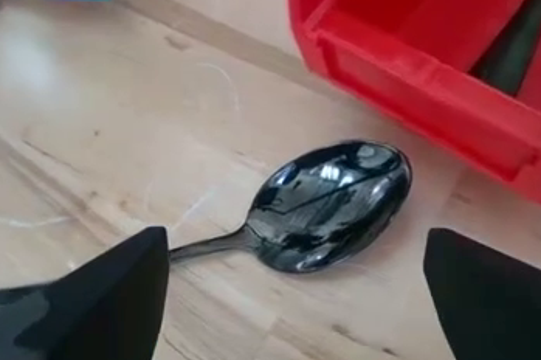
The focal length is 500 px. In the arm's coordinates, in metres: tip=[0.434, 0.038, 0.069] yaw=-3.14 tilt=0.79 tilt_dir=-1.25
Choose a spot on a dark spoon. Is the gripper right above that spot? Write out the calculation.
Dark spoon: at (320, 207)
Going straight down, the gripper lands at: (353, 296)
Gap right in the picture ≈ -0.008 m
Gap up in the picture ≈ 0.030 m
Picture right, in the arm's axes = (cos(yaw), sin(yaw)) = (cos(-3.14), sin(-3.14)) = (-1.000, -0.002)
Picture up, in the arm's axes = (-sin(yaw), cos(yaw)) = (0.002, -1.000)
Move = gap right × picture right + gap up × picture up = -0.008 × (-1.000, -0.002) + 0.030 × (0.002, -1.000) = (0.008, -0.030) m
New position = tip + move = (0.434, 0.038) + (0.008, -0.030) = (0.442, 0.008) m
Length of the move = √(0.008² + (-0.030)²) = 0.031 m
Lined up (within 0.02 m)? 0.031 ≥ 0.02, so no
